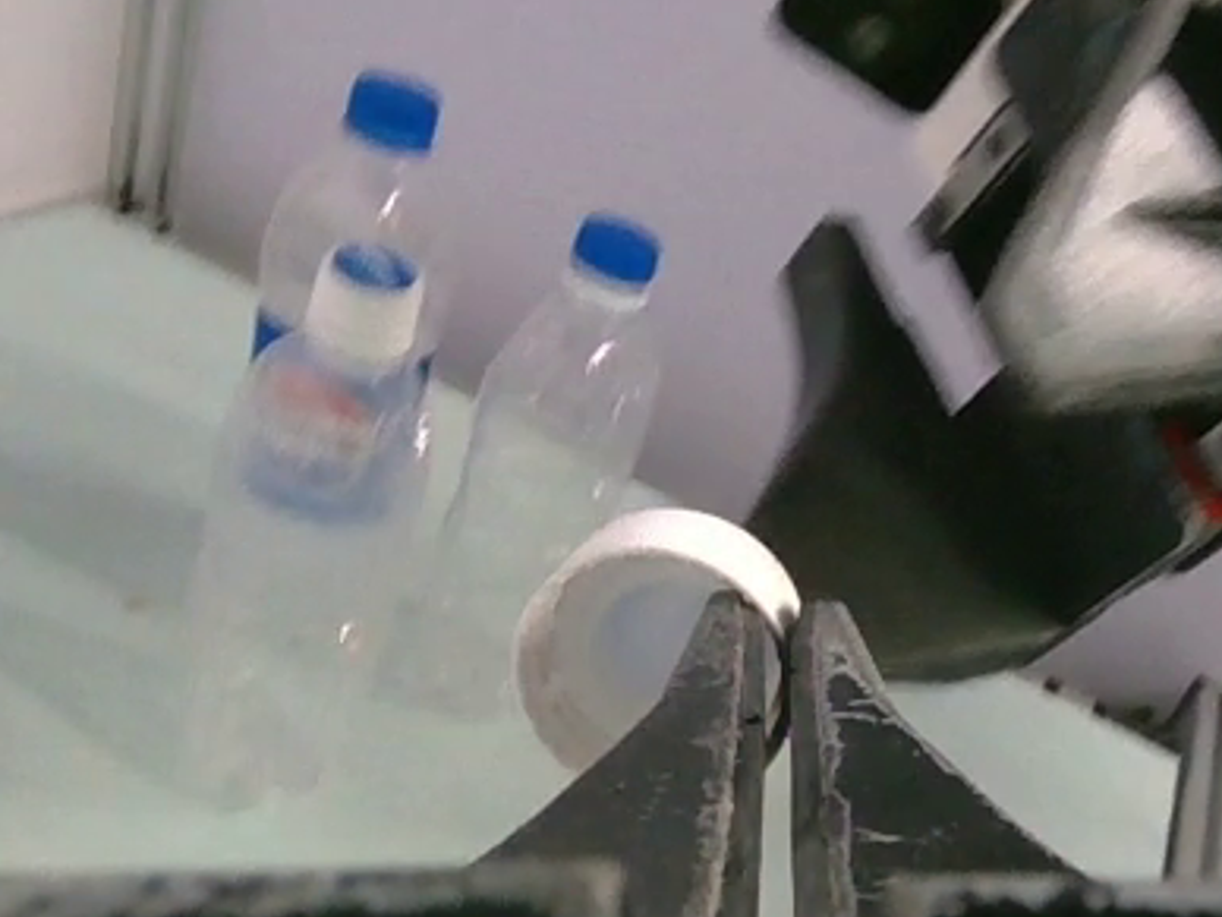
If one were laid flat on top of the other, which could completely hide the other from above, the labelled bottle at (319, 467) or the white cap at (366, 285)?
the labelled bottle
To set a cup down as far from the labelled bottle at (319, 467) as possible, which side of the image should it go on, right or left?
right
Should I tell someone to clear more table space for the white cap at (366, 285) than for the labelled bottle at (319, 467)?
no
